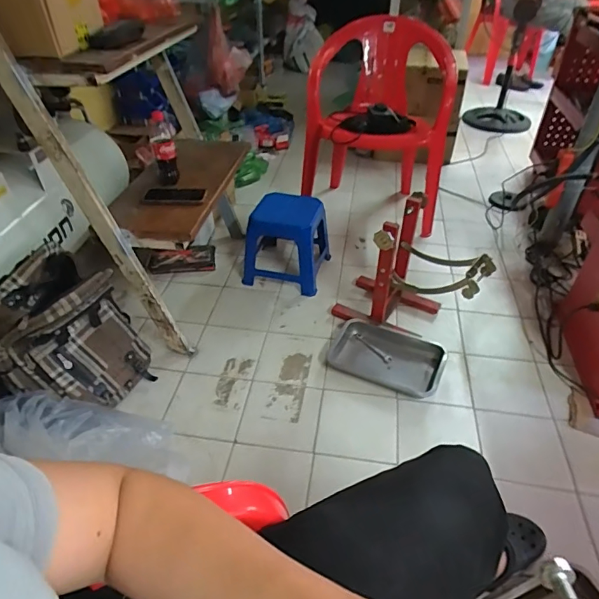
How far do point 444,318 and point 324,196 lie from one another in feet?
2.58

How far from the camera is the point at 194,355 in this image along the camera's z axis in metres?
1.30

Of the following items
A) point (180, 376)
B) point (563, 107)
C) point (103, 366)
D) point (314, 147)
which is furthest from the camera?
point (563, 107)

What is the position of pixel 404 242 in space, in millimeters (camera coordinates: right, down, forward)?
(303, -165, 1331)

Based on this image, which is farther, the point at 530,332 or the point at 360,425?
the point at 530,332

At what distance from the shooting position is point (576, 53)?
5.651 ft

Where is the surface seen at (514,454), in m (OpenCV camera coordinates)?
(0.506, 0.364, 1.081)

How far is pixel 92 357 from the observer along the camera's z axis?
1111 millimetres

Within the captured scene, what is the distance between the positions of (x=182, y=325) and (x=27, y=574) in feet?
3.98

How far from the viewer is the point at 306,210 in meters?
1.48

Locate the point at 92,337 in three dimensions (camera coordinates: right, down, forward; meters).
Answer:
(-0.512, 0.094, 1.137)

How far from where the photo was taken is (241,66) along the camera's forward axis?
80.73 inches

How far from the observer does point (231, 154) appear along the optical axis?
1.25 metres

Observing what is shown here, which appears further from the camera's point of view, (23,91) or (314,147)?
(314,147)

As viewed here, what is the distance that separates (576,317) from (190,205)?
3.483ft

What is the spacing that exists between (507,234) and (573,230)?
0.22 metres

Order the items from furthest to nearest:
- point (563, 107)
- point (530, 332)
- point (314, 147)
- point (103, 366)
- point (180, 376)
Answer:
point (563, 107) → point (314, 147) → point (530, 332) → point (180, 376) → point (103, 366)

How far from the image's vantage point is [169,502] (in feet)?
1.11

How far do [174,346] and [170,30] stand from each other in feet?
2.58

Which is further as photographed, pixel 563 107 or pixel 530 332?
pixel 563 107

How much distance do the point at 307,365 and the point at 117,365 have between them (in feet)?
1.64

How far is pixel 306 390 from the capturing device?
1.23 metres

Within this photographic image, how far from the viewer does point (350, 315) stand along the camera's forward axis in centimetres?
140.7
